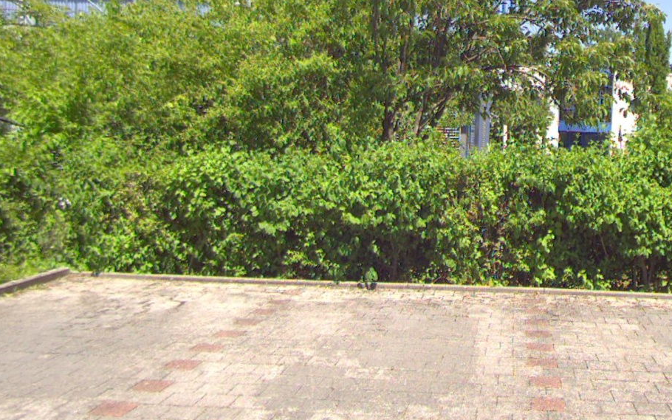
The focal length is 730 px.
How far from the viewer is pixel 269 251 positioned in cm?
819

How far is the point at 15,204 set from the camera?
8966 mm

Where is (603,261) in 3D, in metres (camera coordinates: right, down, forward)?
(2.79, 0.54, 7.36)

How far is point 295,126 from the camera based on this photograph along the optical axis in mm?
8610

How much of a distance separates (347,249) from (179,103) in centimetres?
282

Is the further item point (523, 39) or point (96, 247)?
point (523, 39)

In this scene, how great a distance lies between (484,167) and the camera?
7.70 metres

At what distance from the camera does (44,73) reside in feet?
36.4

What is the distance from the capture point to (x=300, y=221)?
7.97 meters

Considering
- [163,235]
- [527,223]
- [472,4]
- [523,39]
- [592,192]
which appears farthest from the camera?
[523,39]

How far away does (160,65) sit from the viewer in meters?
10.3

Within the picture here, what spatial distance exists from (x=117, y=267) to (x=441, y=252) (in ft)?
11.7

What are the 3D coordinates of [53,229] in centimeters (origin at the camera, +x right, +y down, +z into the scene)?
(-307, 18, 878)

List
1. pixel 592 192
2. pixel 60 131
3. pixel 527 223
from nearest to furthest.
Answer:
pixel 592 192 < pixel 527 223 < pixel 60 131

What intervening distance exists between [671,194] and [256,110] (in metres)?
4.64

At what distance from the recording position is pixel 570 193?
715 centimetres

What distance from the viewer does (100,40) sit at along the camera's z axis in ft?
32.6

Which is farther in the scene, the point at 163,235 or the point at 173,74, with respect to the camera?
the point at 173,74

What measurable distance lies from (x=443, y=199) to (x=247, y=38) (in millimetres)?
3362

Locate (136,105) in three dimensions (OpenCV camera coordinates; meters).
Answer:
(-2.36, -1.23, 9.20)

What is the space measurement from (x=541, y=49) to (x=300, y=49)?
3407 millimetres

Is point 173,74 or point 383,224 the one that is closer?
point 383,224

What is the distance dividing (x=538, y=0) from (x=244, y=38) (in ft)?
13.5
